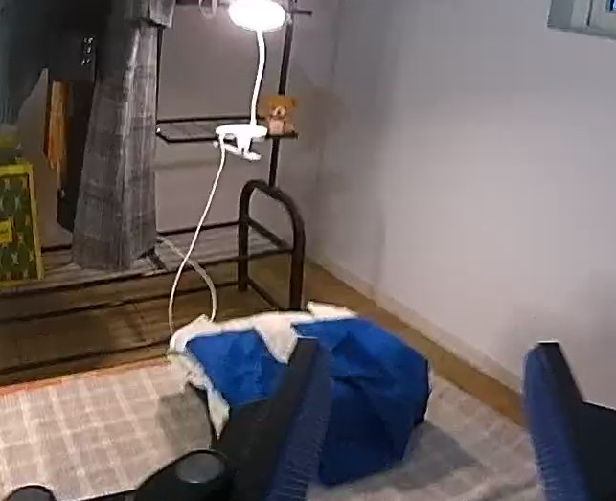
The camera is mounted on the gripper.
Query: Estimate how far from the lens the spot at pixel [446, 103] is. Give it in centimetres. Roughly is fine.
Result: Roughly 151 cm.
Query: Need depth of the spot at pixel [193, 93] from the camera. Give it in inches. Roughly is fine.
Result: 63 in from the camera.
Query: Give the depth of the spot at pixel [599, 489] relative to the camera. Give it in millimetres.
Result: I'd estimate 71 mm.
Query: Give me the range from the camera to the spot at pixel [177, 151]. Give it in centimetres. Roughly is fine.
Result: The camera is 176 cm from the spot at pixel [177, 151].
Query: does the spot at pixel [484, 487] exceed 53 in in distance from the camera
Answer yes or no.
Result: no
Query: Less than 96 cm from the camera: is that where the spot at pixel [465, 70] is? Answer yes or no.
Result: no
